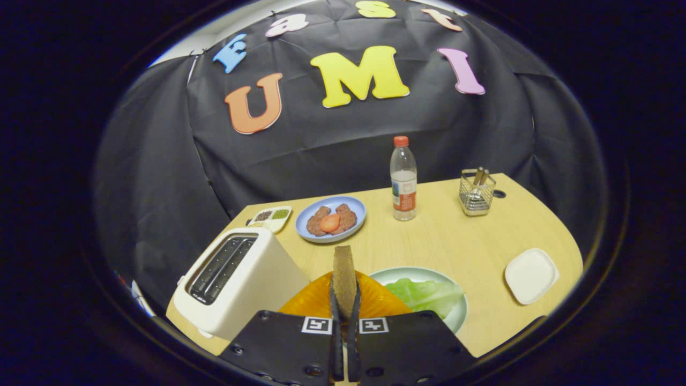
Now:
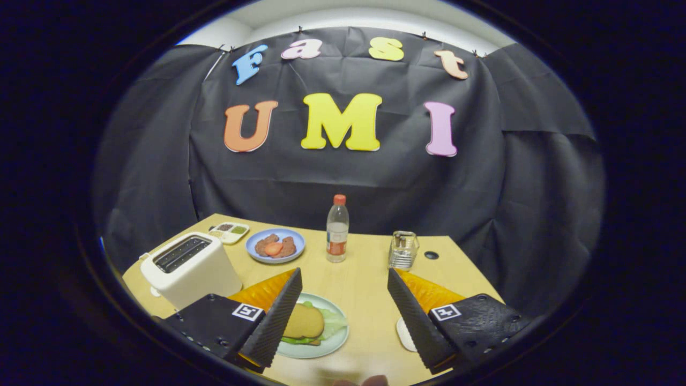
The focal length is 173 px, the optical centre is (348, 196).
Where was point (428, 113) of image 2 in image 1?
[445, 57]
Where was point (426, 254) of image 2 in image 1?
[494, 194]
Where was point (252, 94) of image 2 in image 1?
[248, 74]
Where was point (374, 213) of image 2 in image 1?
[423, 162]
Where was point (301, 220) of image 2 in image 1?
[346, 184]
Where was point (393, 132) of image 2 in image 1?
[417, 77]
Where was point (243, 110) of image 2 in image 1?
[244, 92]
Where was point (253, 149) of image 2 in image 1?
[270, 125]
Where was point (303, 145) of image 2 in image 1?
[326, 104]
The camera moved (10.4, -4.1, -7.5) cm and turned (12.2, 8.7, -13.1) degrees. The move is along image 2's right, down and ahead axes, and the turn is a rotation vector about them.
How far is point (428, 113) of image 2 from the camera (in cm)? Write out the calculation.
Same point in image 1: (445, 57)
Lens distortion: too large to triangulate
Estimated depth ≈ 66.5 cm
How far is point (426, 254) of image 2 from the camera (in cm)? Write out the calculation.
Same point in image 1: (494, 194)
Lens distortion: too large to triangulate
Estimated depth ≈ 52.9 cm
